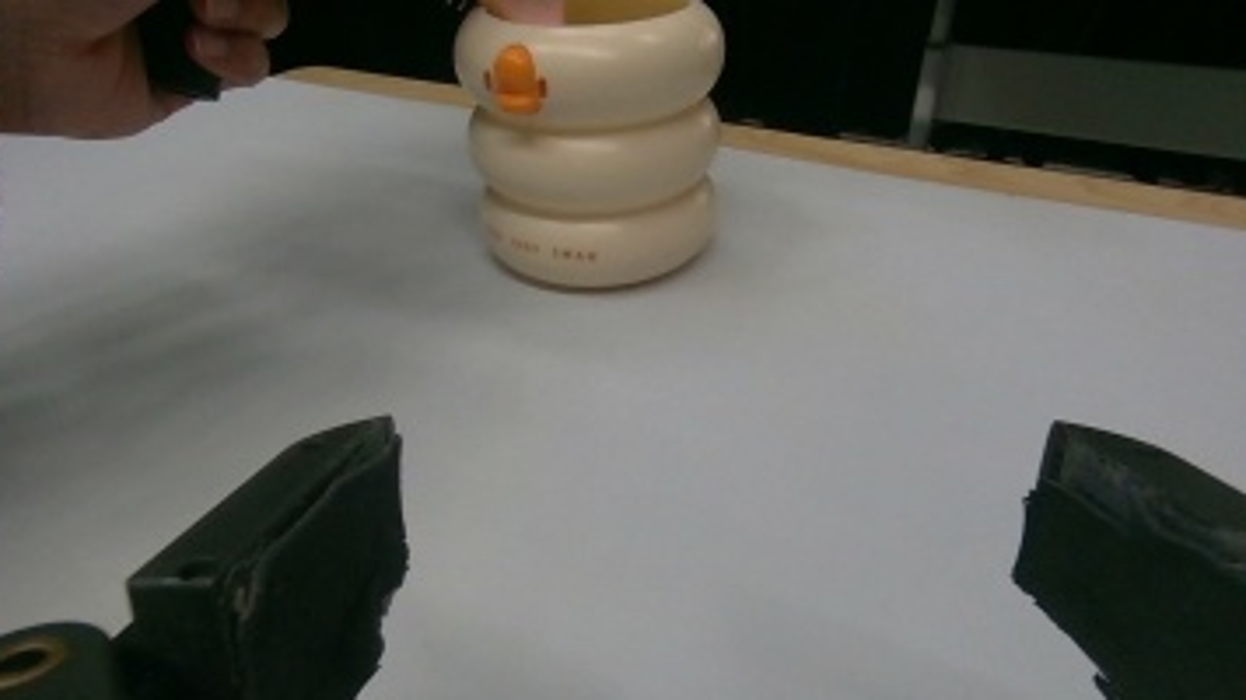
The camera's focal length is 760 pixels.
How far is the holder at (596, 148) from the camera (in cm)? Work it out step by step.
Physical size ≈ 9.4 cm
Edge pixels: (470, 145), (715, 145)
Size in the image = 715 − 470 = 245 px
Distance from the camera = focal length × physical size / size in the image = 760 × 9.4 / 245 = 29.2 cm
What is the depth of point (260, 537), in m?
0.07
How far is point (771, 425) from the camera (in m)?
0.24
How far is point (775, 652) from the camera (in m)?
0.18
